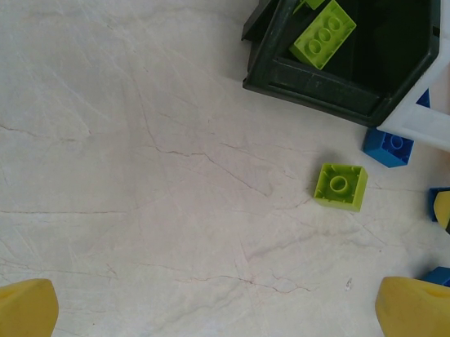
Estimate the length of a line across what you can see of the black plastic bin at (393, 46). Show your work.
Physical span ≈ 13.1 cm
Edges: (251, 51), (438, 51)
Apparent span = 438 - 251 = 187 px
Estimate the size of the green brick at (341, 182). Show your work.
Physical span ≈ 3.4 cm
Edges: (336, 207), (345, 166)
Apparent span = √((345 - 336)² + (207 - 166)²) = 42 px
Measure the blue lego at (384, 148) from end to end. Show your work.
Physical span ≈ 3.8 cm
Edges: (364, 142), (409, 156)
Apparent span = √((409 - 364)² + (156 - 142)²) = 47 px
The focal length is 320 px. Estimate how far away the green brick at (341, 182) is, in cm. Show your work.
Distance from the camera = focal length × physical span / apparent span = 320 × 3.4 / 42 = 25.9 cm
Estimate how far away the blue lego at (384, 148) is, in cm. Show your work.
Distance from the camera = focal length × physical span / apparent span = 320 × 3.8 / 47 = 25.9 cm
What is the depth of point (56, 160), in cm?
21.1
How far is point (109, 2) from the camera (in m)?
0.235
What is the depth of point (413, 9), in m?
0.239
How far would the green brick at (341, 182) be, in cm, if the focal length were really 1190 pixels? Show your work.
Distance from the camera = focal length × physical span / apparent span = 1190 × 3.4 / 42 = 96.3 cm
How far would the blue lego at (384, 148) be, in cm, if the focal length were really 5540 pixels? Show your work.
Distance from the camera = focal length × physical span / apparent span = 5540 × 3.8 / 47 = 447.9 cm
